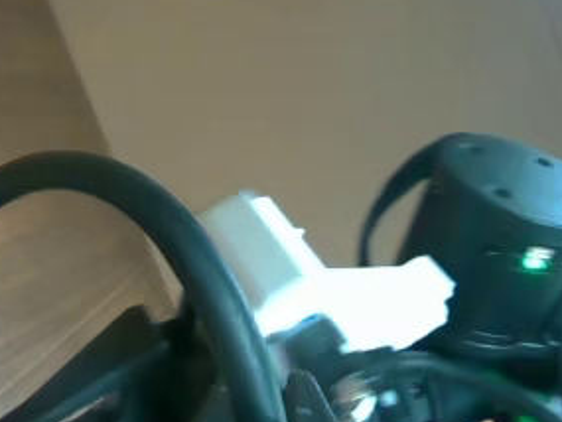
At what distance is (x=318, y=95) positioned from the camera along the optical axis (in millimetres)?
897

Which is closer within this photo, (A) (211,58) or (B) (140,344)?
(B) (140,344)

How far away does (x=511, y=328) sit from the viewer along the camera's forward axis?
0.23 meters

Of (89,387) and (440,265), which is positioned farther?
(440,265)

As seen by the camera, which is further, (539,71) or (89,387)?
(539,71)

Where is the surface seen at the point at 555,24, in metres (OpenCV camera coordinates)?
(0.366, -0.249, 0.842)

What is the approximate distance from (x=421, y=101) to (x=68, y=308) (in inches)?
20.86

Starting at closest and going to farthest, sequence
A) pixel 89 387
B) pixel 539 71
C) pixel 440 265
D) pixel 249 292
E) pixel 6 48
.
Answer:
pixel 249 292, pixel 89 387, pixel 440 265, pixel 6 48, pixel 539 71

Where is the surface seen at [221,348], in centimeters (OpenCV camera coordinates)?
(-0.7, 1.6, 7.6)

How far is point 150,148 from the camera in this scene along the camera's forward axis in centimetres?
95.0

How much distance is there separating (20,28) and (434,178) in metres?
0.76

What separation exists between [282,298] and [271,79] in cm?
78.6

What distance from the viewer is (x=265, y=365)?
0.08 metres

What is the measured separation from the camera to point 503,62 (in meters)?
0.86

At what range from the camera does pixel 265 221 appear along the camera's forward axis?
160mm

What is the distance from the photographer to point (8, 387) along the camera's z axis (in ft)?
1.91

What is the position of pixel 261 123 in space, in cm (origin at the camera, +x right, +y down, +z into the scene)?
(-2.9, -12.7, 91.5)

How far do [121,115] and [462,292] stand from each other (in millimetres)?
814

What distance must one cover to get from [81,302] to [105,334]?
573 millimetres

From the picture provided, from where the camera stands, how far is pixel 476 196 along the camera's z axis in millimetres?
198

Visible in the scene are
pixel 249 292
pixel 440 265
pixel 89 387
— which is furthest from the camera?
pixel 440 265

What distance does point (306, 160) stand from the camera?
916 mm

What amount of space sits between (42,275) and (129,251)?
8.84 inches
